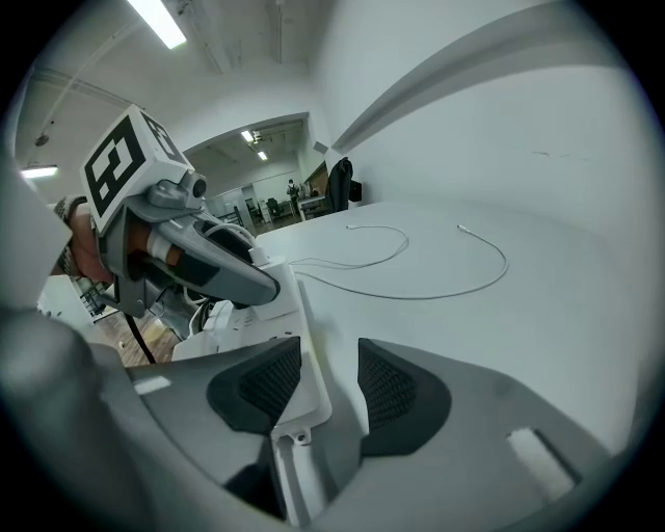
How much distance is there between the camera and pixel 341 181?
4.798ft

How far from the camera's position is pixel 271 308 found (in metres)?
0.15

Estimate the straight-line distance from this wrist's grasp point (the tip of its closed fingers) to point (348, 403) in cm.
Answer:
5.5

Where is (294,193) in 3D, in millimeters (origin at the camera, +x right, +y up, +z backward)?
(-1295, 2200, -4603)

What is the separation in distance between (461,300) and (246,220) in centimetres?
578.6

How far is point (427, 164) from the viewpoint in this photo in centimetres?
85.4

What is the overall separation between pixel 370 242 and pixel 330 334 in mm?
248

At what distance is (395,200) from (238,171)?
5.36 metres

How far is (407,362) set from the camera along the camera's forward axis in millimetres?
64

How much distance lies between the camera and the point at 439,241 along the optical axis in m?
0.28

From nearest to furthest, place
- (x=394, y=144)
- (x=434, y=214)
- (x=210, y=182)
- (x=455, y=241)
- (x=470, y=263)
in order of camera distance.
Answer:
(x=470, y=263) < (x=455, y=241) < (x=434, y=214) < (x=394, y=144) < (x=210, y=182)

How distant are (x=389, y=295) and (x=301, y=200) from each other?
12.249 feet

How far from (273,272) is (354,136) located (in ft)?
6.87

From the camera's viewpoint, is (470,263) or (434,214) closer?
(470,263)

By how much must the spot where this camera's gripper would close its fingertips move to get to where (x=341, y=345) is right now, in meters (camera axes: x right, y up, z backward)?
(0.013, -0.026, -0.032)

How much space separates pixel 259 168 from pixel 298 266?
5506 millimetres

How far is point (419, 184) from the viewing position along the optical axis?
1.00m

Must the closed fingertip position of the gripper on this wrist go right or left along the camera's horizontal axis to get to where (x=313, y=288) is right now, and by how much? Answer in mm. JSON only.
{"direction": "left", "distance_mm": 27}

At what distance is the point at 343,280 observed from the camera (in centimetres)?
24.0

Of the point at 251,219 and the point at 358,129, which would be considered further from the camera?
the point at 251,219

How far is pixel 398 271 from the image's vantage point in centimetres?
22.8

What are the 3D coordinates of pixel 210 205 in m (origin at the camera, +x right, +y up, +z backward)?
(-4.108, 1.908, -4.135)

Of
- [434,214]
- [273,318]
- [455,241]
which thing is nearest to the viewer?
[273,318]

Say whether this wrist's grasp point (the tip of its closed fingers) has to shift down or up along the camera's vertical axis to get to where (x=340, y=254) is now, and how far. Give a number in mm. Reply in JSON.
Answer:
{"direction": "up", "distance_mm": 73}

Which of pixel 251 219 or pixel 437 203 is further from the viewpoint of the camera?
pixel 251 219

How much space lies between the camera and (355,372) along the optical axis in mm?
112

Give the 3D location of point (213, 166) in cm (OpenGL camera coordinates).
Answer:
(-387.2, 306.6, -372.0)
